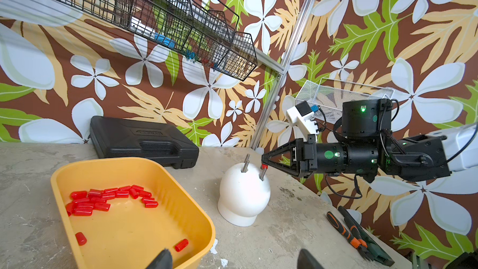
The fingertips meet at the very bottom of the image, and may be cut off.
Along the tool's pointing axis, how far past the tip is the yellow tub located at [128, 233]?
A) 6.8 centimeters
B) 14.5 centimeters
B
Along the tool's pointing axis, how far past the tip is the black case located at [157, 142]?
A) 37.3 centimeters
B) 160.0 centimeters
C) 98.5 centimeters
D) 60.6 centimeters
A
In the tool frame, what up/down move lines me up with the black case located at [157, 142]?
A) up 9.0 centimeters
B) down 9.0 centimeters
B
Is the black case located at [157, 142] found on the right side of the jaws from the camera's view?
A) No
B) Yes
A
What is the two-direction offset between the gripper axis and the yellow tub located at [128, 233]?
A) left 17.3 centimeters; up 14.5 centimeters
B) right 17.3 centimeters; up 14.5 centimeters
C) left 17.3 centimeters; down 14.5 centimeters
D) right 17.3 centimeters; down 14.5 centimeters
C
